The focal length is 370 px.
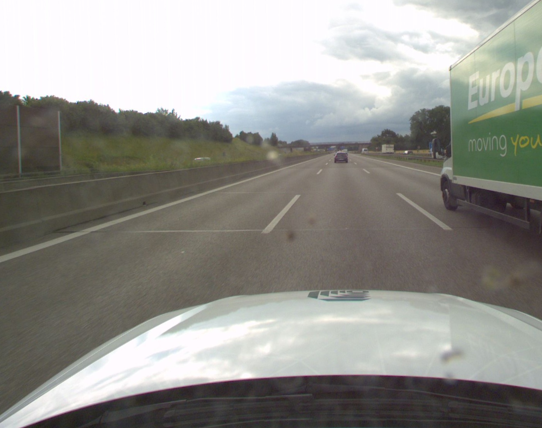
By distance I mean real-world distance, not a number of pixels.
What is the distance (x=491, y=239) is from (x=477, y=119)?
6.66 feet

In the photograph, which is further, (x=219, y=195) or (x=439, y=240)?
(x=219, y=195)

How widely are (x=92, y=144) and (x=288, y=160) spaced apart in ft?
117

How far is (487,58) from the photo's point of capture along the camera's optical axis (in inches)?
206

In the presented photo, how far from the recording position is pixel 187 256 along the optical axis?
5.95 meters

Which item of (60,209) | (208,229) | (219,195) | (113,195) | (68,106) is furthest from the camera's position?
(68,106)

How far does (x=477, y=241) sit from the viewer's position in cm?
573

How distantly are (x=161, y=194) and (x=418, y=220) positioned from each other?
8.40 meters

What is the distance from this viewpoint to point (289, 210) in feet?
32.0

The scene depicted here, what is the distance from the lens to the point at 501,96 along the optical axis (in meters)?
4.90

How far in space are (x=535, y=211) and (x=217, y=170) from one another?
14.8 metres

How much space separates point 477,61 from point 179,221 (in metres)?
6.95

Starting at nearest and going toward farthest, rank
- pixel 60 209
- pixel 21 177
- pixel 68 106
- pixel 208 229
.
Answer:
pixel 208 229
pixel 60 209
pixel 21 177
pixel 68 106

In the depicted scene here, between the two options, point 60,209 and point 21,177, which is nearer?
point 60,209

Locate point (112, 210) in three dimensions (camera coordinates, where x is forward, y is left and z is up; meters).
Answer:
(10.32, 3.85, 0.19)

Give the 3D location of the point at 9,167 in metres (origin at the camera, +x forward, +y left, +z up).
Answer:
(39.65, 24.13, 4.73)

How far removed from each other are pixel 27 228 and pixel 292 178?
14.7 metres

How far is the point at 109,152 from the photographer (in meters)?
62.6

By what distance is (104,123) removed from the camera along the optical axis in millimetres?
69954

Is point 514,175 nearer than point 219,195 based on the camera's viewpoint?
Yes

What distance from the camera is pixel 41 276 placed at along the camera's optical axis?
5503 mm

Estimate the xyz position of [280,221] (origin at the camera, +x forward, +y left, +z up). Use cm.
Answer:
(829, -28, -12)

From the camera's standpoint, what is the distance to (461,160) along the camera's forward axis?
7584mm
